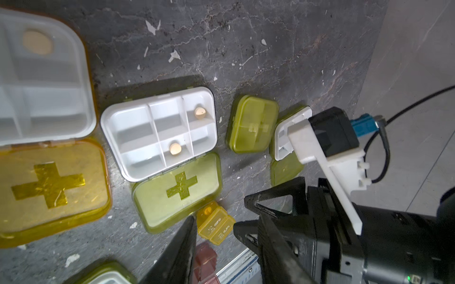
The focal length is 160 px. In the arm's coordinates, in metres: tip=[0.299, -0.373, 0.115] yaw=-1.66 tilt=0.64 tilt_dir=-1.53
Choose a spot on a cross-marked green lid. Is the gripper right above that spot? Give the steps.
Cross-marked green lid: at (255, 113)
Where the gripper would land: (176, 162)
Offset right in the picture: about 0.096 m
Offset up in the picture: about 0.034 m
Picture right, in the arm's axes = (cos(yaw), sin(yaw)) = (cos(-1.66), sin(-1.66)) = (-0.089, -0.996)
Picture up, in the arm's axes = (-sin(yaw), cos(yaw)) = (0.996, -0.089)
Move = offset right * picture right + offset up * picture up = 0.096 * (-0.089, -0.996) + 0.034 * (0.996, -0.089) = (0.025, -0.099) m
Target = tip + move = (0.299, -0.373) + (0.025, -0.099) = (0.324, -0.472) m
Distance to move = sqrt(0.025^2 + (-0.099)^2) = 0.102 m
Lined up (within 0.02 m)? 0.102 >= 0.02, so no
